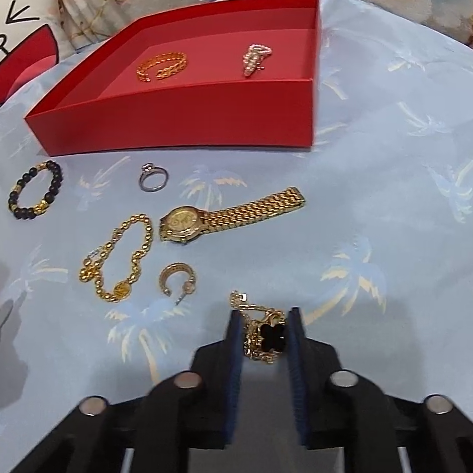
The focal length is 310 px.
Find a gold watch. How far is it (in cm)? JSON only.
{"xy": [225, 216], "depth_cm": 16.6}
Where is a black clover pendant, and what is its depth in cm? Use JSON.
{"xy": [267, 334], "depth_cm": 12.4}
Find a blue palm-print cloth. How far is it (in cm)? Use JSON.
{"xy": [466, 233], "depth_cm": 15.1}
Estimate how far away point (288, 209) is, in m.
0.168
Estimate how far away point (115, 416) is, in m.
0.065
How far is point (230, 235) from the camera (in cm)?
16.0
